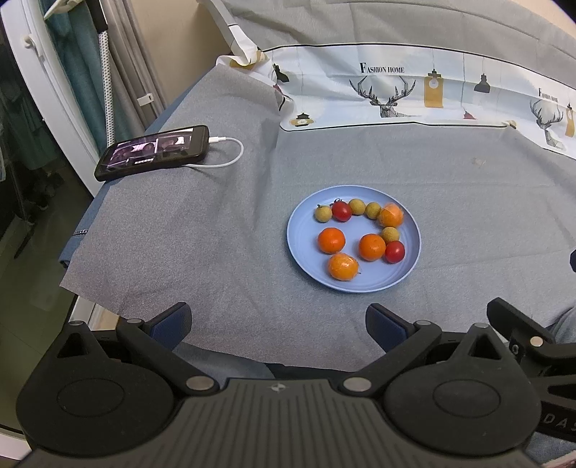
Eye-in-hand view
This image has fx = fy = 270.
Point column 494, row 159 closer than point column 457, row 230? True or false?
False.
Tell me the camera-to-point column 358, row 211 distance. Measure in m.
~0.411 metres.
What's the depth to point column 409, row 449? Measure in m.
~0.036 metres.
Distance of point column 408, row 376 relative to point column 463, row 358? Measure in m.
~0.022 metres.
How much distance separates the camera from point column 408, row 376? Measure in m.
~0.059 metres.
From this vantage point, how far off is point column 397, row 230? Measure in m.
~0.384 metres.
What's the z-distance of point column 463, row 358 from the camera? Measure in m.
~0.062 metres.
